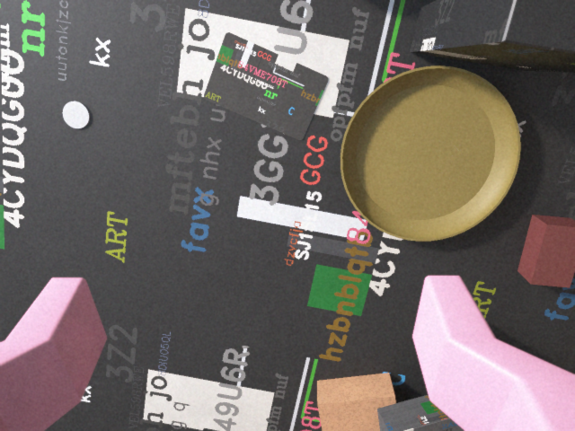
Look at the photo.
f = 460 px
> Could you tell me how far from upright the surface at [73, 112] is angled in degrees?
Approx. 90 deg.
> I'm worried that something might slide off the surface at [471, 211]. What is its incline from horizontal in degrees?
Approx. 41 deg.
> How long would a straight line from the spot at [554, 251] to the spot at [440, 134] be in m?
Approx. 0.13 m.
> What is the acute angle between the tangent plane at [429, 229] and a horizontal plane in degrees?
Approx. 43 deg.
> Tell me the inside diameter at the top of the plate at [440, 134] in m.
Approx. 0.13 m.
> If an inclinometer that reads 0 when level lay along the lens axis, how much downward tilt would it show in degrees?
Approx. 71 deg.
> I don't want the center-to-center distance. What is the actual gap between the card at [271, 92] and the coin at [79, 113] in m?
Approx. 0.10 m.
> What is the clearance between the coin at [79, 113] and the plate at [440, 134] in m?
Approx. 0.21 m.
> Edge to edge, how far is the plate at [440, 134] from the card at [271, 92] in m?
Approx. 0.03 m.
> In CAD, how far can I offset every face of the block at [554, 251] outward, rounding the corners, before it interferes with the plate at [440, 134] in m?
Approx. 0.04 m.
